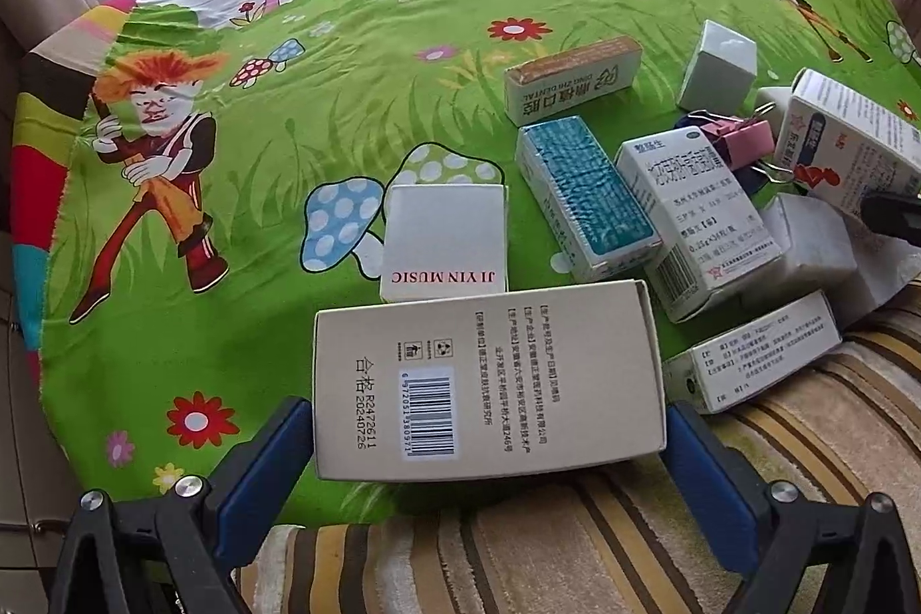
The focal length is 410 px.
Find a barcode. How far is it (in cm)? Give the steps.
Position in the image: (427, 396)
Edges: (401, 413), (454, 412)
Span in the image = √((454 - 401)² + (413 - 412)²) = 53 px
True span ≈ 1.4 cm
Distance = focal length · true span / span in the image = 410 · 1.4 / 53 = 10.8 cm
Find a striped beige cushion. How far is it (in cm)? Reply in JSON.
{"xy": [590, 577], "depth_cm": 8.7}
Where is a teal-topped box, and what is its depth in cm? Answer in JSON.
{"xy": [600, 228], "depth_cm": 14.5}
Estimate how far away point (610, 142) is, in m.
0.196
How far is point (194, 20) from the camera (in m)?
0.274
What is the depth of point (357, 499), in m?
0.138
